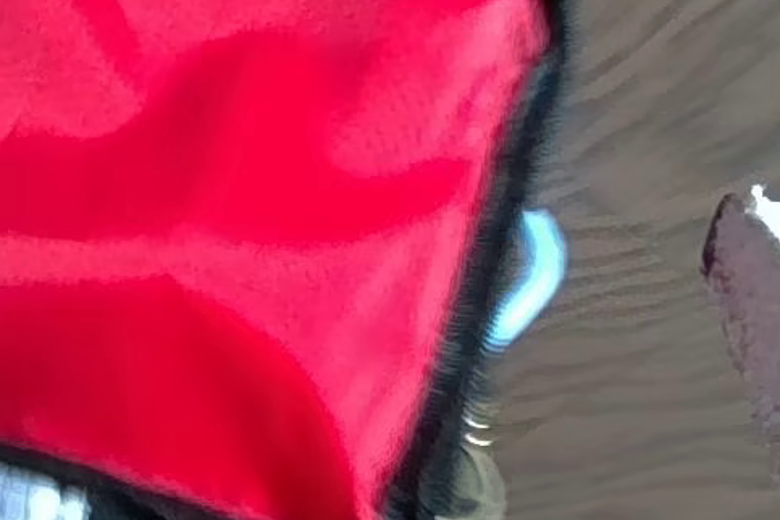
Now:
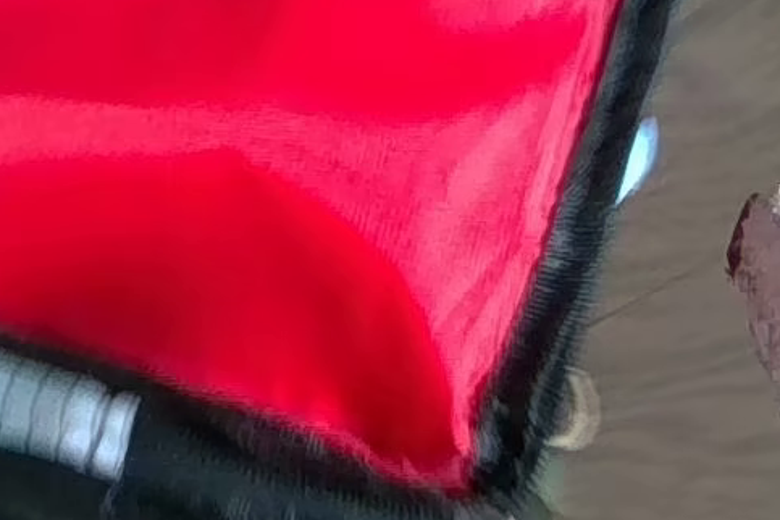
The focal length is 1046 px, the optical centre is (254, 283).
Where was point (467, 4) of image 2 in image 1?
[367, 149]
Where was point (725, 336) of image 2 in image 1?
[656, 433]
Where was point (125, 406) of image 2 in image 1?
[79, 498]
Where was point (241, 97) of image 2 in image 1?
[177, 233]
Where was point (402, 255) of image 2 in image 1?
[312, 363]
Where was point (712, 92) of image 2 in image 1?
[614, 214]
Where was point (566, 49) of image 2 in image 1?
[451, 187]
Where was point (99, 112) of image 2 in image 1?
[59, 248]
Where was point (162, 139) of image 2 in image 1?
[111, 270]
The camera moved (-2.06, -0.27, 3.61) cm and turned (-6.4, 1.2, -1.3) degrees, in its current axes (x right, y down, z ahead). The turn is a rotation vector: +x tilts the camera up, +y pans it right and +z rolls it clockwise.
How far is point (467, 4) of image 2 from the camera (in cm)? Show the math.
Match in image 1: (367, 149)
Lens distortion: small
Corrected for the turn = (367, 149) rotated by (6.4, -1.2, 1.3) degrees = (351, 31)
Shift in x = 351 - 467 = -116 px
Pixels from centre = 351 - 254 = 97 px
Depth = (focal length * move right - pixels from centre * move ahead) / shift = (1046 * (-2.06) - 97 * 3.61) / (-116) = (-2154.76 - 350.17) / (-116) = -2504.93 / (-116) = 21.6 cm
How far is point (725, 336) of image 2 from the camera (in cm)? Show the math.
Match in image 1: (656, 433)
Lens distortion: small
Corrected for the turn = (656, 433) rotated by (6.4, -1.2, 1.3) degrees = (625, 323)
Shift in x = 625 - 725 = -100 px
Pixels from centre = 625 - 254 = 371 px
Depth = (focal length * move right - pixels from centre * move ahead) / shift = (1046 * (-2.06) - 371 * 3.61) / (-100) = (-2154.76 - 1339.31) / (-100) = -3494.07 / (-100) = 34.9 cm
